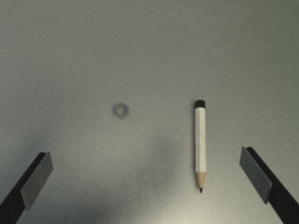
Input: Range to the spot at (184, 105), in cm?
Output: 22.6 cm
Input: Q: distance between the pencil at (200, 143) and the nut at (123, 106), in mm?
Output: 76 mm
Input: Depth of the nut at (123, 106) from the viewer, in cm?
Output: 20.9 cm
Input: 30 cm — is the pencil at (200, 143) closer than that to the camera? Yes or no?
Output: yes
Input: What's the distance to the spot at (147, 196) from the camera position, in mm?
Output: 187 mm
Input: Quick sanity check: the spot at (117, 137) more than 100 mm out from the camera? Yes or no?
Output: yes
